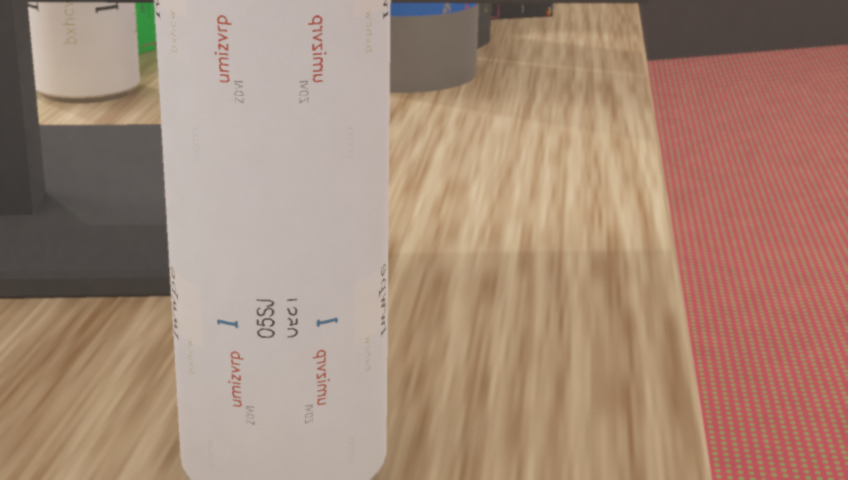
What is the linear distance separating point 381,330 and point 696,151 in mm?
3067

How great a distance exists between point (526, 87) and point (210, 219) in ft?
1.388

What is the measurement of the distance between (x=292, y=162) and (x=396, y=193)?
0.839 feet

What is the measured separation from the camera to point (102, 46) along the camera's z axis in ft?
2.128

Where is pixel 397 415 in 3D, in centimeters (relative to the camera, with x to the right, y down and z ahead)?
(-0.7, 4.9, 37.5)

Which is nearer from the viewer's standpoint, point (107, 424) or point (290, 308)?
point (290, 308)

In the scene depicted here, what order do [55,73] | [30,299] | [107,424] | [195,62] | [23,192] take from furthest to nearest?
[55,73]
[23,192]
[30,299]
[107,424]
[195,62]

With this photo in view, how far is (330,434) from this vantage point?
31.9 centimetres

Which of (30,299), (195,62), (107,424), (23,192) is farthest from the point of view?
(23,192)

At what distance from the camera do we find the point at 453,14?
0.684 meters

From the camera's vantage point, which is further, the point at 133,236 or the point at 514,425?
the point at 133,236

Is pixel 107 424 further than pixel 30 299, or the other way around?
pixel 30 299

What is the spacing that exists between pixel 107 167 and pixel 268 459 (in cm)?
25.3

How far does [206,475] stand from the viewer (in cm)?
32.6

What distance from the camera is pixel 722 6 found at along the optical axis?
4.176 meters

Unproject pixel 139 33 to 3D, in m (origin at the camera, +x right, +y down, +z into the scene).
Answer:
(-0.160, -0.116, 0.748)

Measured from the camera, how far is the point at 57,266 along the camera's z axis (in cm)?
44.4

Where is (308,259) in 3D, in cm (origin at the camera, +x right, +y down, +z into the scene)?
(-2.6, 0.4, 30.0)

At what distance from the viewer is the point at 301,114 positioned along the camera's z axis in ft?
0.942

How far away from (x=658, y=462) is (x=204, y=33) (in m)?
0.166

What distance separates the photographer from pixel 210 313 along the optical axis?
1.009 ft

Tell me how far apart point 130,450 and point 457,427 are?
89 millimetres

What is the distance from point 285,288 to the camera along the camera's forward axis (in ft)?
0.989
